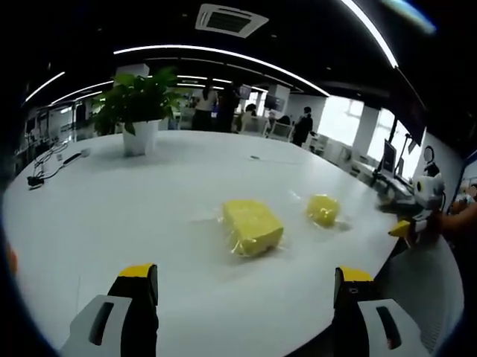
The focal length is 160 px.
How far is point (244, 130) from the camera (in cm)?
279.0
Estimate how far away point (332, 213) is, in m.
0.311
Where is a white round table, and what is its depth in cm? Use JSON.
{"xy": [112, 216], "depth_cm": 20.9}
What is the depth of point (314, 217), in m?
0.332
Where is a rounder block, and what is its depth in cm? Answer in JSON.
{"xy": [323, 210], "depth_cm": 31.3}
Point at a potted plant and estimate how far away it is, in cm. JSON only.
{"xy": [138, 111], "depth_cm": 37.1}
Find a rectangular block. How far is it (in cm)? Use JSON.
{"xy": [252, 227], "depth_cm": 21.7}
